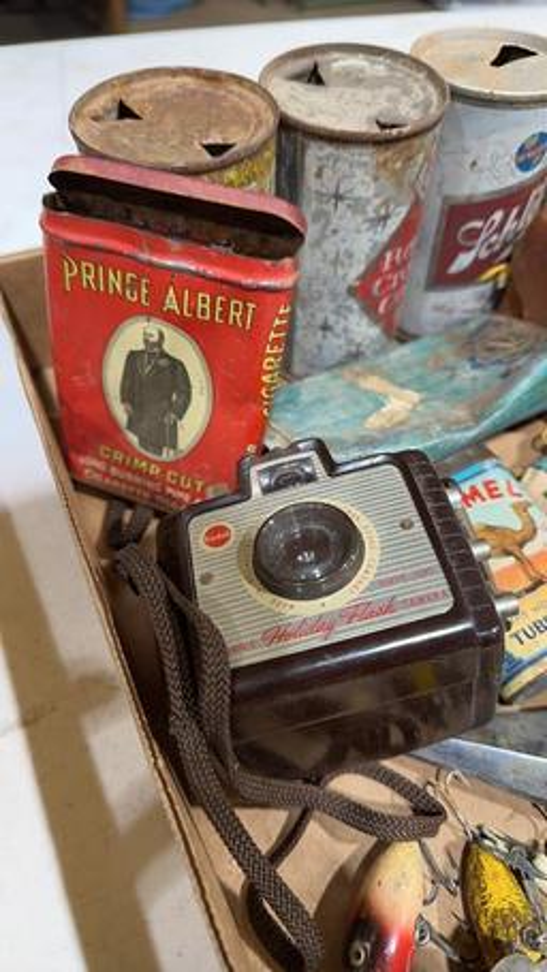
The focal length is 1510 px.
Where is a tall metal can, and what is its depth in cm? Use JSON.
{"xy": [351, 186], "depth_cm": 52.4}
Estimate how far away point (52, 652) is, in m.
0.495
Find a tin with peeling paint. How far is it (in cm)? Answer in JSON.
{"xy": [165, 323], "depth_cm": 49.7}
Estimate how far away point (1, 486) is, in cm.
54.0
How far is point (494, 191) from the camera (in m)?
0.570
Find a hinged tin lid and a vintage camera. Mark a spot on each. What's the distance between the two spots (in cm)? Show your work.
Hinged tin lid: at (176, 206), depth ≈ 46.8 cm
Vintage camera: at (342, 607), depth ≈ 44.0 cm
Gap across the image ≈ 13.2 cm
Depth gap = 46.8 - 44.0 = 2.8 cm
Distance = √(gap across the image² + depth gap²) = √(13.2² + 2.8²) = 13.5 cm
